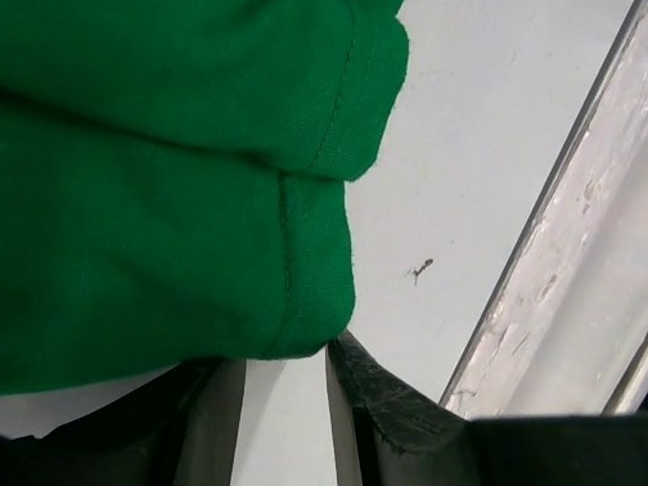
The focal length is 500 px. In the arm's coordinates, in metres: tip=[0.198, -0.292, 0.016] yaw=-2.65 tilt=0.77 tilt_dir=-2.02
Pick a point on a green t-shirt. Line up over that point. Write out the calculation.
Green t-shirt: at (125, 142)
Going straight down, the gripper lands at: (279, 332)
Offset right in the image: about -0.040 m
Offset up in the image: about 0.062 m
Image right, in the arm's axes = (cos(yaw), sin(yaw)) = (cos(-2.65), sin(-2.65)) = (-0.882, -0.472)
Image up, in the arm's axes = (-sin(yaw), cos(yaw)) = (0.472, -0.882)
Move = offset right * image right + offset up * image up = -0.040 * (-0.882, -0.472) + 0.062 * (0.472, -0.882) = (0.065, -0.036) m
Goal = tip + move = (0.198, -0.292) + (0.065, -0.036) = (0.263, -0.328) m
Distance to move = sqrt(0.065^2 + (-0.036)^2) = 0.074 m
Lined up before moving (within 0.02 m)? 0.074 >= 0.02, so no
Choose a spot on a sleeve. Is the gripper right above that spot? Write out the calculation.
Sleeve: at (223, 57)
Going straight down, the gripper lands at: (279, 332)
Offset right in the image: about -0.023 m
Offset up in the image: about 0.077 m
Image right, in the arm's axes = (cos(yaw), sin(yaw)) = (cos(-2.65), sin(-2.65)) = (-0.882, -0.472)
Image up, in the arm's axes = (-sin(yaw), cos(yaw)) = (0.472, -0.882)
Move = offset right * image right + offset up * image up = -0.023 * (-0.882, -0.472) + 0.077 * (0.472, -0.882) = (0.057, -0.057) m
Goal = tip + move = (0.198, -0.292) + (0.057, -0.057) = (0.255, -0.349) m
Distance to move = sqrt(0.057^2 + (-0.057)^2) = 0.081 m
Lined up (within 0.02 m)? 0.081 >= 0.02, so no
